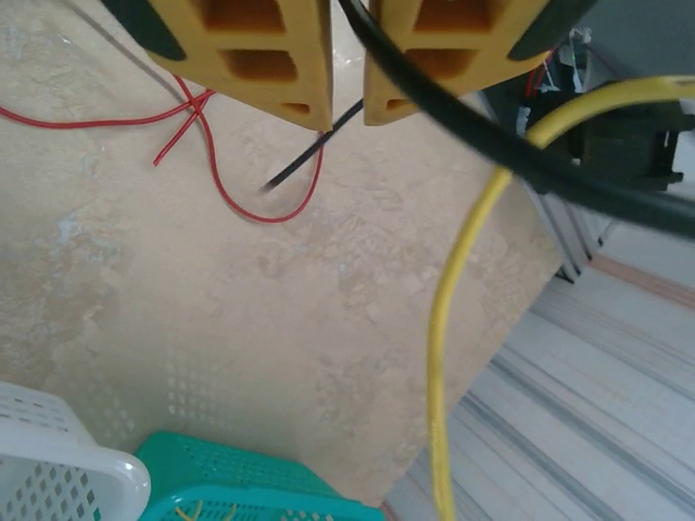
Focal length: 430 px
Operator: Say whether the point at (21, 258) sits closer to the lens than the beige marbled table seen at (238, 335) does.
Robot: Yes
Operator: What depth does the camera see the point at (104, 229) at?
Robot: About 28.4 cm
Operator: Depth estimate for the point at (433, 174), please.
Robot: About 42.5 cm
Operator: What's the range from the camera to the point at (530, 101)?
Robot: About 43.8 cm
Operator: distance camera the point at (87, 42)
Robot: About 24.2 cm
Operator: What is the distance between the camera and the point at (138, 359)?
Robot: About 33.2 cm
